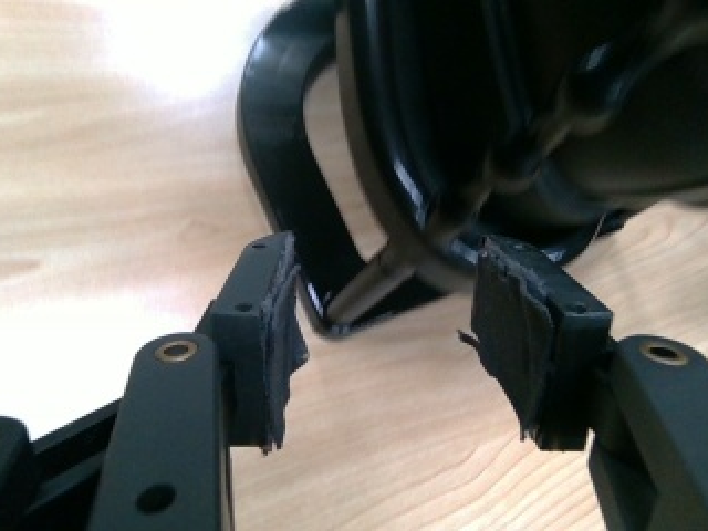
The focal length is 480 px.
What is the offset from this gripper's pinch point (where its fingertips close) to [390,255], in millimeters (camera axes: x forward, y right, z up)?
(72, 7, 6)

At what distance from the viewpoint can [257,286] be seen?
8.3 cm

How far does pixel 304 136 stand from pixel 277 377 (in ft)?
0.739

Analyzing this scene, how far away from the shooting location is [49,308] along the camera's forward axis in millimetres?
206

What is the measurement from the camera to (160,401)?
6.2cm

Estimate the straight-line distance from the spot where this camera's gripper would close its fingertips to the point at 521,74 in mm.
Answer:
76

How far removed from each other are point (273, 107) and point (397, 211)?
161mm

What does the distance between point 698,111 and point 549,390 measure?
8.8 cm

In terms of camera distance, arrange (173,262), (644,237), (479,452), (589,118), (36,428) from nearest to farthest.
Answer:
(589,118) < (36,428) < (173,262) < (479,452) < (644,237)

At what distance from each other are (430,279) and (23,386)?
170 millimetres

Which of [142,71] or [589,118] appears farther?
[142,71]

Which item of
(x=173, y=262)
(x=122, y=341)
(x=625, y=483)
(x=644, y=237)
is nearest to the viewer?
(x=625, y=483)

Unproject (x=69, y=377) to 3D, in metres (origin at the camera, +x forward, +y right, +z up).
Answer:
(0.199, -0.121, -0.047)

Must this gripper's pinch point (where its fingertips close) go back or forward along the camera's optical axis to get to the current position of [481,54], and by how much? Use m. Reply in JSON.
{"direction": "forward", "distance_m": 0.032}

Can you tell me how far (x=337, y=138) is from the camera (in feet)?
1.020

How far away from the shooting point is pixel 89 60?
26.2 centimetres

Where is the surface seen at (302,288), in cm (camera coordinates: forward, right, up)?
(25.0, -2.7, -1.2)

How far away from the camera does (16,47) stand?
249mm

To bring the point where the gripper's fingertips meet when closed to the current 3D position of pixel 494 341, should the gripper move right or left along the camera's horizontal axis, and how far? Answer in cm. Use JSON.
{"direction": "right", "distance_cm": 2.3}

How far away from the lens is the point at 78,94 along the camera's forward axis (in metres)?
0.252

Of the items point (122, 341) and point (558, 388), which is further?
point (122, 341)

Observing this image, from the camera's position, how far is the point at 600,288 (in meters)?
0.351

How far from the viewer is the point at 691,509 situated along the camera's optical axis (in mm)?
51

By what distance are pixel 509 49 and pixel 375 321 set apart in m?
0.157

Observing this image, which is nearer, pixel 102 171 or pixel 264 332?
pixel 264 332

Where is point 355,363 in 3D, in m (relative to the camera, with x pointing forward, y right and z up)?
(0.253, 0.000, -0.052)
